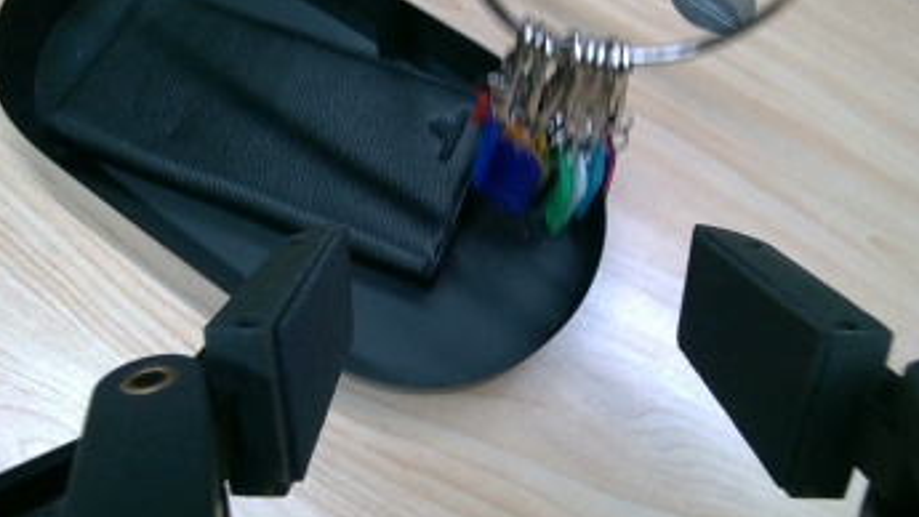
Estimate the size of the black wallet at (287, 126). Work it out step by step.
True size ≈ 18.4 cm
Endpoints: (94, 56), (464, 191)
Size in pixels = √((464 − 94)² + (191 − 56)²) = 394 px
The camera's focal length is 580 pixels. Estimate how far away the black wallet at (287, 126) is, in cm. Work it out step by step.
Distance = focal length × true size / size in pixels = 580 × 18.4 / 394 = 27.1 cm
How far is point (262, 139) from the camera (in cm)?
26.0
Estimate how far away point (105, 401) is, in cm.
6.4
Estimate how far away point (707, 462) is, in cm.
24.2
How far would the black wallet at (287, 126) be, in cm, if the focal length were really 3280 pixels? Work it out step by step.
Distance = focal length × true size / size in pixels = 3280 × 18.4 / 394 = 153.2 cm
